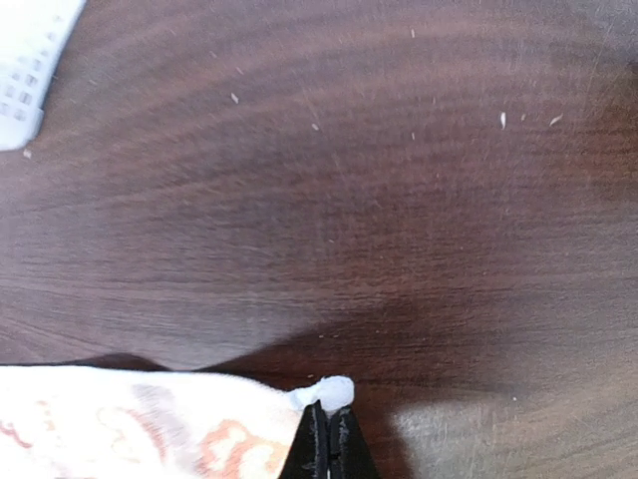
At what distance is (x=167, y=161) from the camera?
0.440ft

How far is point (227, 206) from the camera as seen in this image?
12.8 centimetres

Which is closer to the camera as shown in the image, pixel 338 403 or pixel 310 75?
pixel 338 403

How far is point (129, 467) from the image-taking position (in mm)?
132

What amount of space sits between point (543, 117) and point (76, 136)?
0.23m

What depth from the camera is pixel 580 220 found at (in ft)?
0.34

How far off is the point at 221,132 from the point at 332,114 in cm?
4.6

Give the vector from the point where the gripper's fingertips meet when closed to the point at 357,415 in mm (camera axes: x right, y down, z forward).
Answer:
(11, 14, 25)

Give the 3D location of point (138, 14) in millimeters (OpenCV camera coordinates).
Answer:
(-105, -126, 143)

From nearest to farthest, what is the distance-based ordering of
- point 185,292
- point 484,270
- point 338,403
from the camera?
point 338,403
point 484,270
point 185,292

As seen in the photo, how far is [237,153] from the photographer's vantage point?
128 mm

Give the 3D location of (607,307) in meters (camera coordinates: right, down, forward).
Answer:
(0.114, 0.028, 0.100)

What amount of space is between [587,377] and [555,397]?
0.02 meters

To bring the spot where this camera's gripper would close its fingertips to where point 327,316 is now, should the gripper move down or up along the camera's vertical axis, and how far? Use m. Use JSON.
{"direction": "up", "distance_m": 0.026}

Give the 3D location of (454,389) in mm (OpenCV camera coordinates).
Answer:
(49, 57, 111)

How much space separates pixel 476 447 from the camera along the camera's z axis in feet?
0.36

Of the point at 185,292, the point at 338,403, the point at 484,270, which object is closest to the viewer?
the point at 338,403

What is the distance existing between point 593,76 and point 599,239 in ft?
0.23

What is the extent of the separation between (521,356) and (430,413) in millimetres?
41

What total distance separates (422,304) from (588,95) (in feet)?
0.37

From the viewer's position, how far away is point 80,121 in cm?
14.7

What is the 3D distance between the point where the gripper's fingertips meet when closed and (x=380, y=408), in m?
0.03

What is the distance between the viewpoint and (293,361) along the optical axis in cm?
12.2

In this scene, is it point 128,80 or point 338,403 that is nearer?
point 338,403

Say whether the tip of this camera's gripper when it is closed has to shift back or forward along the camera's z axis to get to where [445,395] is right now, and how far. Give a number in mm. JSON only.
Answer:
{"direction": "forward", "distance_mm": 20}

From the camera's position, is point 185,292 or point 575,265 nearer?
point 575,265

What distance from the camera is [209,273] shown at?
0.13 metres
